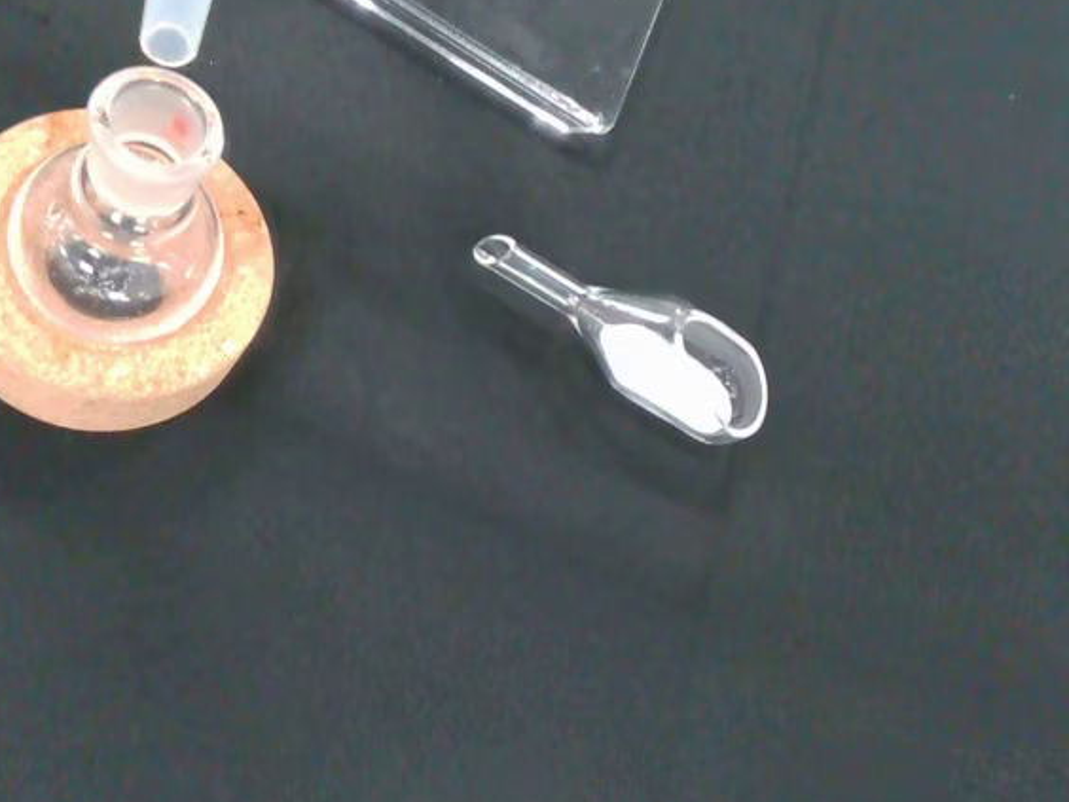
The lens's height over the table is 300 millimeters.
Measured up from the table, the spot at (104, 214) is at 56 millimeters.
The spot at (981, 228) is 0 millimeters above the table.
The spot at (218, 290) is 30 millimeters above the table.
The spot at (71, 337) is 28 millimeters above the table.
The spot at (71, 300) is 31 millimeters above the table.
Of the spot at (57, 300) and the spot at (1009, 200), the spot at (1009, 200) is lower.
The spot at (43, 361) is 28 millimeters above the table.
